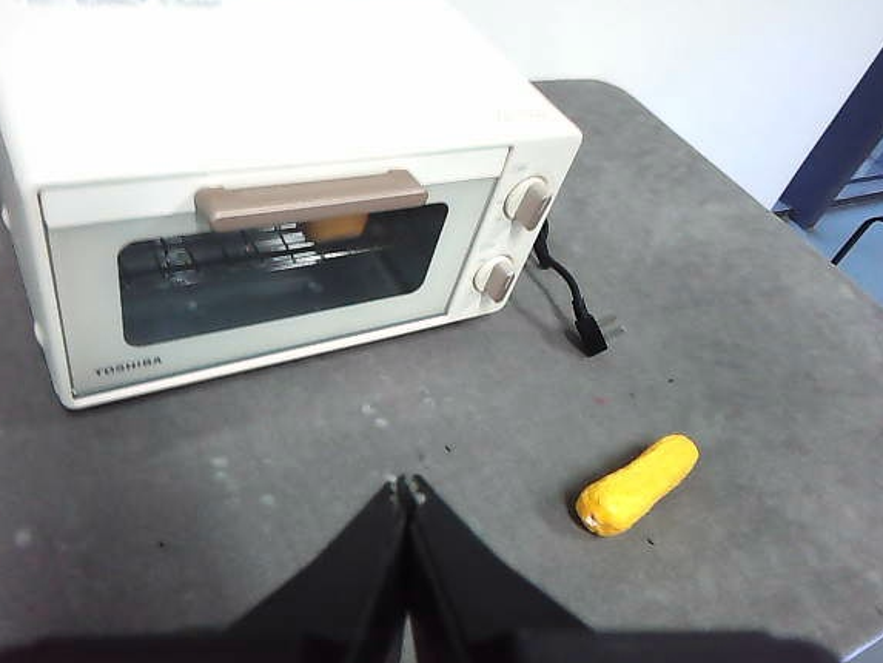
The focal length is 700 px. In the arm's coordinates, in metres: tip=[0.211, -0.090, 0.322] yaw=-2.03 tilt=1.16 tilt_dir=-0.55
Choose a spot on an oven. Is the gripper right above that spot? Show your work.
Oven: at (271, 79)
Where the gripper would land: below the image
Gap right in the image ≈ -0.065 m
Gap up in the image ≈ 0.365 m
Image right, in the arm's axes = (cos(yaw), sin(yaw)) = (cos(-2.03), sin(-2.03)) = (-0.443, -0.896)
Image up, in the arm's axes = (-sin(yaw), cos(yaw)) = (0.896, -0.443)
Move = gap right × image right + gap up × image up = -0.065 × (-0.443, -0.896) + 0.365 × (0.896, -0.443) = (0.356, -0.103) m
Goal = tip + move = (0.211, -0.090) + (0.356, -0.103) = (0.567, -0.193) m
Distance to move = √(0.356² + (-0.103)²) = 0.371 m
Lined up (within 0.02 m)? 0.371 ≥ 0.02, so no
